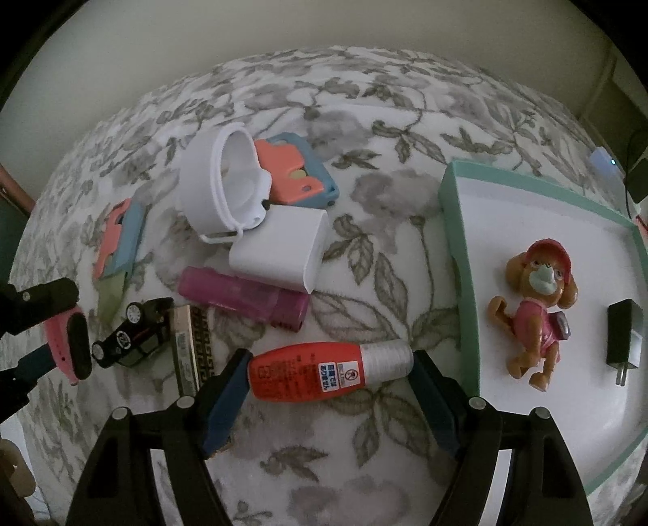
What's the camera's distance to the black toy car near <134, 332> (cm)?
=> around 10.6 centimetres
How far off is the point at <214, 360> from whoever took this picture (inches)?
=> around 5.0 inches
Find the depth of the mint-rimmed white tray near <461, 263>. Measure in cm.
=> around 11.6 centimetres
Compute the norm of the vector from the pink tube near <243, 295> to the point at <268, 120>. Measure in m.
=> around 0.156 metres
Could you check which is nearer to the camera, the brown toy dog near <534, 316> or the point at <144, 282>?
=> the brown toy dog near <534, 316>
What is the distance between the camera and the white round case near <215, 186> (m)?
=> around 0.088 metres
